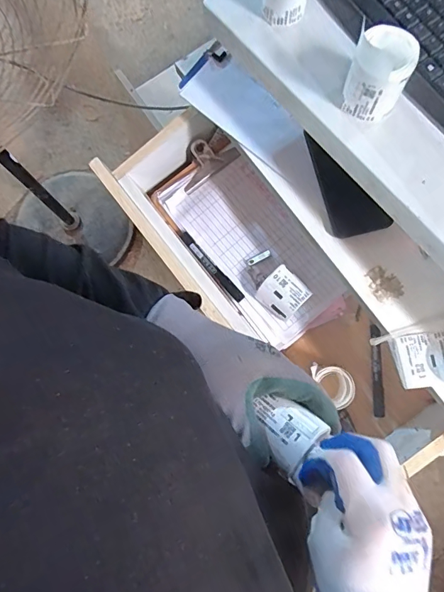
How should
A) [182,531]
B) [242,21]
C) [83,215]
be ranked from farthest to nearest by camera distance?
[83,215] → [242,21] → [182,531]

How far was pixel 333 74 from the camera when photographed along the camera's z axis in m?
0.437

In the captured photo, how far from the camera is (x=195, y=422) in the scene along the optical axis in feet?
0.769

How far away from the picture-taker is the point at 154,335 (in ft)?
0.835

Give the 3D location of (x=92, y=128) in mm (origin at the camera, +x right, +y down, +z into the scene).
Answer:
(-512, -664, 1640)

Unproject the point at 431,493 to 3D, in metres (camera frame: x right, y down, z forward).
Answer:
(0.662, 0.622, 1.306)

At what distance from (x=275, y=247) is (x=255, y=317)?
11.5cm

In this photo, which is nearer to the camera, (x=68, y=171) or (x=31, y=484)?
(x=31, y=484)

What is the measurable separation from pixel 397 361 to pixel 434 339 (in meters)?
0.051

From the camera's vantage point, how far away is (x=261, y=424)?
1.152 ft

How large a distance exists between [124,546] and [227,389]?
16.6 centimetres

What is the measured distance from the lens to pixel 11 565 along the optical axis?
0.167m

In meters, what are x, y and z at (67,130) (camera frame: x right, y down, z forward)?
(-0.612, -0.656, 1.639)

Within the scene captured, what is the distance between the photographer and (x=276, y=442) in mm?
346

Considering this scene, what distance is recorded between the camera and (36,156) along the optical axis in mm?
1629

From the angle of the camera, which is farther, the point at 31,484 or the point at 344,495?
the point at 344,495

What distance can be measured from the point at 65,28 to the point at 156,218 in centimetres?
47.6

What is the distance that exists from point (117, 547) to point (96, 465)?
3.7 centimetres

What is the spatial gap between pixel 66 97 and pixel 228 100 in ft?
4.286

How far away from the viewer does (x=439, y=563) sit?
129.9 cm

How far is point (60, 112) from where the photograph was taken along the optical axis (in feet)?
5.331

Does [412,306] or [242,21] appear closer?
[242,21]

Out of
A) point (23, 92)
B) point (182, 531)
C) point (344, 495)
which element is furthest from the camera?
point (23, 92)
